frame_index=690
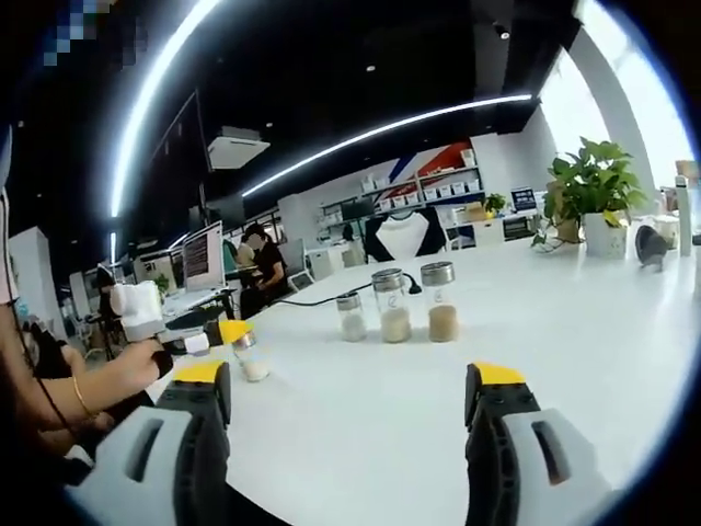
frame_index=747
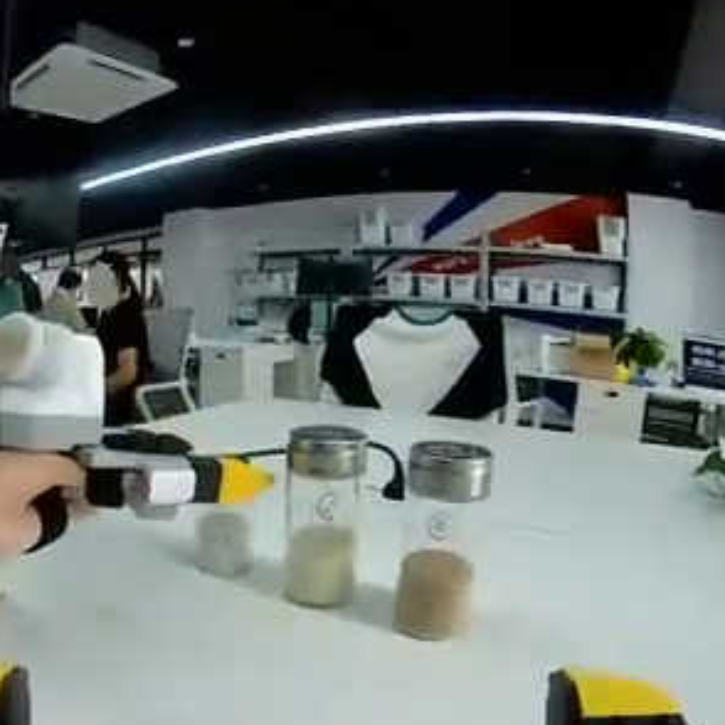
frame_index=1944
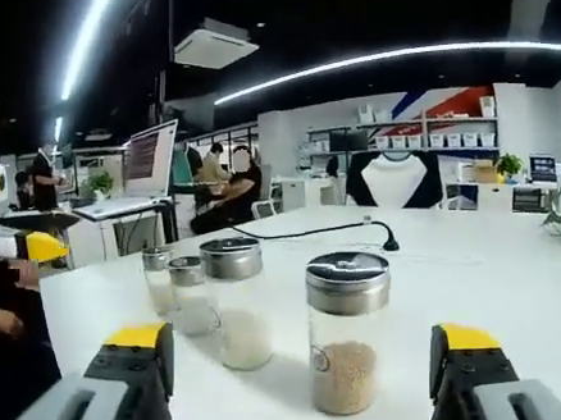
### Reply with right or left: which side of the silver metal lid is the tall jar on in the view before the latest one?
left

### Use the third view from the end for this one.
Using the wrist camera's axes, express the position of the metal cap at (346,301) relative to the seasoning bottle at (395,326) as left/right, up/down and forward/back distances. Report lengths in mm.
83 mm to the left; 36 mm up; 40 mm forward

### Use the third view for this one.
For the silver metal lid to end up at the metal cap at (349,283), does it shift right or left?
right

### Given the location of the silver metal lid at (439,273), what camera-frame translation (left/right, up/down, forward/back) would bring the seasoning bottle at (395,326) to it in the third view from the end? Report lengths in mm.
54 mm to the right; 91 mm up; 52 mm back

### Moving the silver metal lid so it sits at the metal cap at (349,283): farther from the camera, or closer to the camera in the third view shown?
closer

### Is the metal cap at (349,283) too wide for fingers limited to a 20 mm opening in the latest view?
yes

